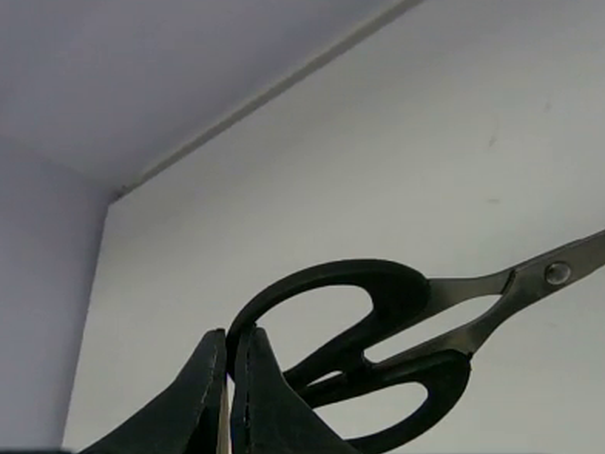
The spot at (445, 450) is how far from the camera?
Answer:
It's roughly 16.0 inches from the lens.
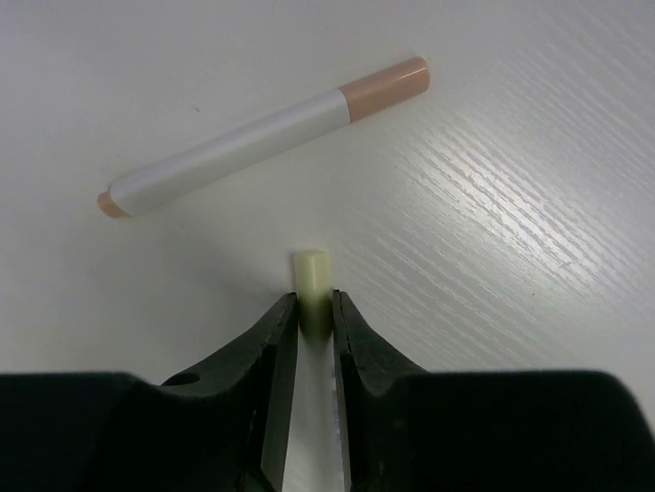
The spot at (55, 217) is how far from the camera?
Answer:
It's roughly 5.8 inches from the lens.
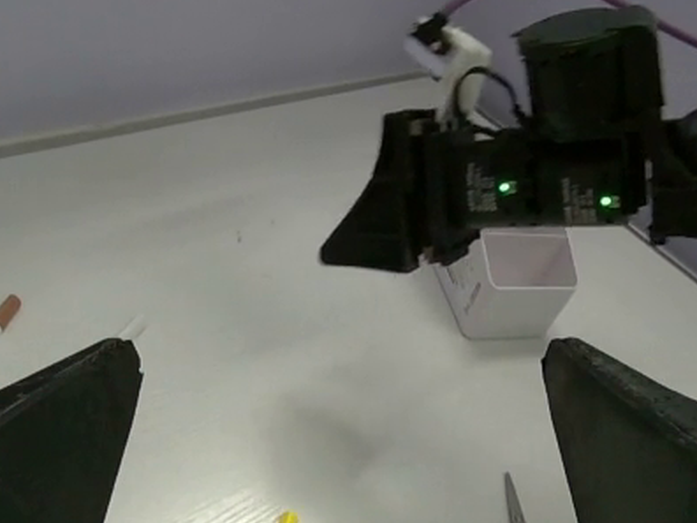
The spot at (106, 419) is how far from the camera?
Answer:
It's roughly 5.2 inches from the lens.
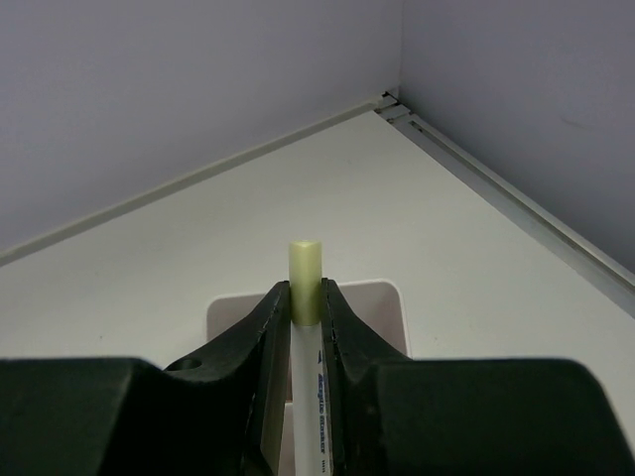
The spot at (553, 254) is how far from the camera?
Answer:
It's roughly 13.8 inches from the lens.
